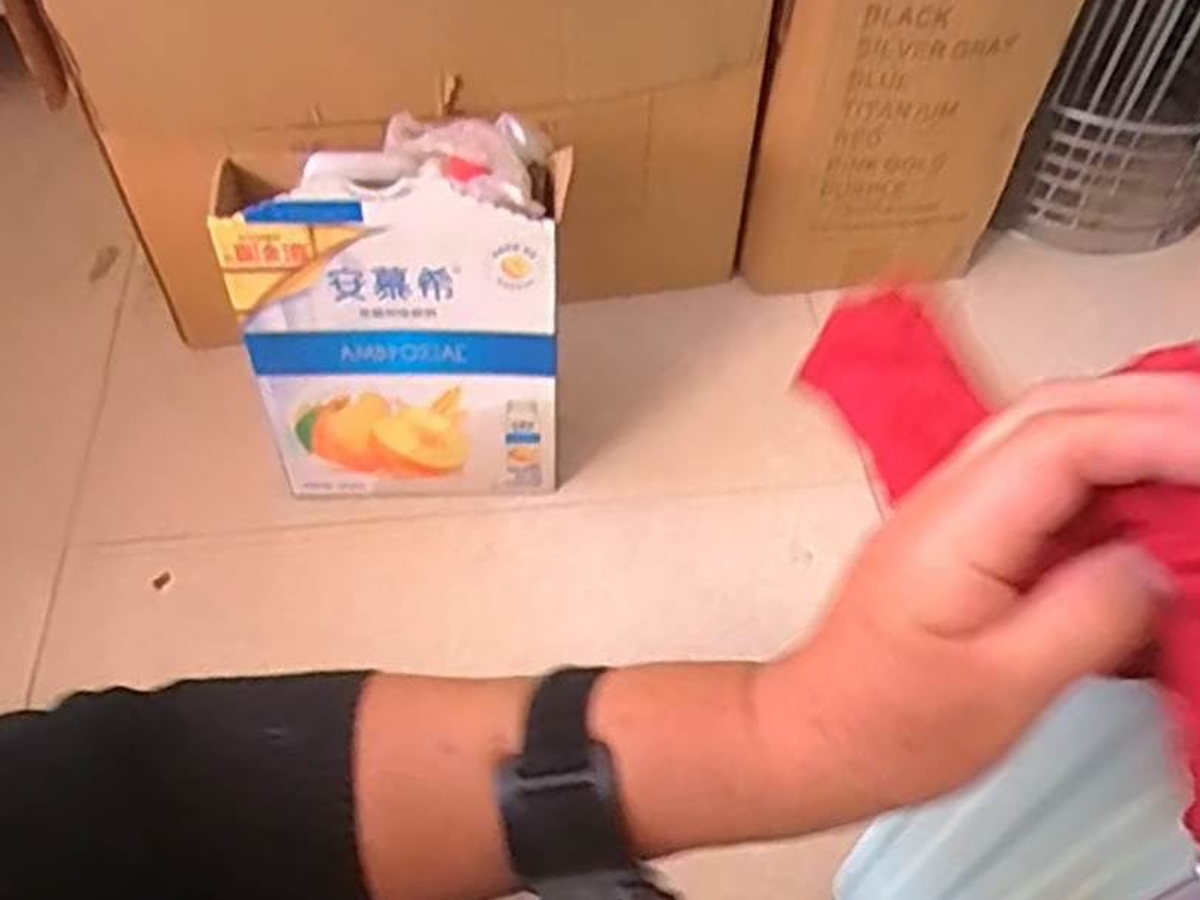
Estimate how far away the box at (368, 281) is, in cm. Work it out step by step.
Endpoints: (392, 118), (390, 495)
Actual size ≈ 33.4 cm
Size in pixels = √((392 − 390)² + (495 − 118)²) = 377 px
Focal length ≈ 1010 px
Depth = focal length × actual size ÷ size in pixels = 1010 × 33.4 ÷ 377 = 89.5 cm
